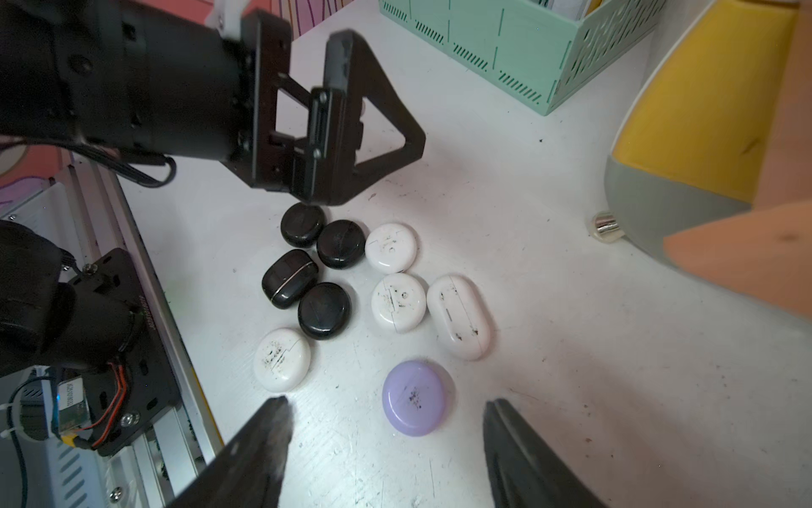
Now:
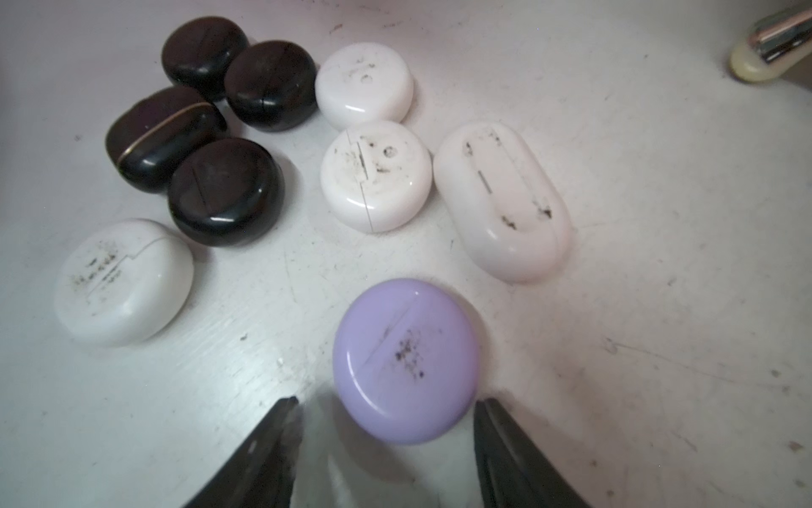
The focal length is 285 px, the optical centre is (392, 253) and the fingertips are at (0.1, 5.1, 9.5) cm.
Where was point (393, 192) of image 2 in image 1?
[406, 317]
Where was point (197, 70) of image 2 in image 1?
[301, 237]
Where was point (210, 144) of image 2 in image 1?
[316, 286]
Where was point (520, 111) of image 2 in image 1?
[475, 257]
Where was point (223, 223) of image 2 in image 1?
[326, 331]
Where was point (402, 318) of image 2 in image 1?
[412, 381]
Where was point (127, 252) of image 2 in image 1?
[285, 347]
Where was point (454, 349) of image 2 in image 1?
[434, 396]
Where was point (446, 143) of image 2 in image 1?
[432, 288]
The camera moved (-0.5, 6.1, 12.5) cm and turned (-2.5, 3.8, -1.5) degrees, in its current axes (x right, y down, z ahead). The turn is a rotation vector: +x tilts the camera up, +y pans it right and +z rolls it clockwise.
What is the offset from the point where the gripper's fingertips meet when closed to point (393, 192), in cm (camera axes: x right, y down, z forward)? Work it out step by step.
In image 1: (406, 317)
Lens distortion: small, but non-square pixels can throw off triangulation
Depth ≈ 11.1 cm
Right of the camera ≈ 0.0 cm
Down from the camera ≈ -2.2 cm
Offset = (right, down, depth) - fingertips = (0.0, -2.2, 11.1) - (0.1, 5.1, 9.5) = (-0.1, -7.3, 1.6) cm
Would the fingertips close on that exact spot? no
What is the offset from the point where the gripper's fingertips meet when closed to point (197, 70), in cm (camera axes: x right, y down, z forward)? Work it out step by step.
In image 1: (301, 237)
Lens distortion: small
Without the rotation = (301, 237) rotated by (2.5, -3.8, 1.5) degrees = (280, 221)
Disparity in y = 221 - 70 = 151 px
Pixels from centre = 221 - 253 = -32 px
Depth = (focal length × move down - pixels from centre × move ahead) / disparity = (285 × 6.1 - (-32) × 12.5) / 151 = (1738.5 - (-400)) / 151 = 2138.5 / 151 = 14.2 cm
Right of the camera ≈ -9.7 cm
Down from the camera ≈ -8.5 cm
Offset = (right, down, depth) - fingertips = (-9.7, -8.5, 14.2) - (0.1, 5.1, 9.5) = (-9.8, -13.6, 4.7) cm
Would the fingertips close on that exact spot? no
